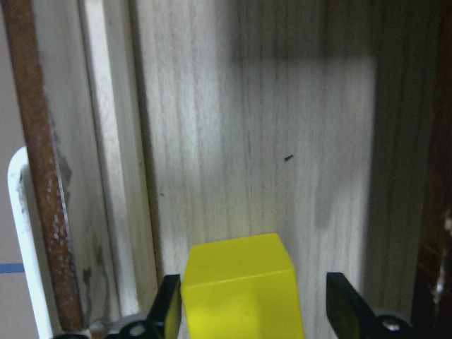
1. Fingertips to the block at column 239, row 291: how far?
1.0 in
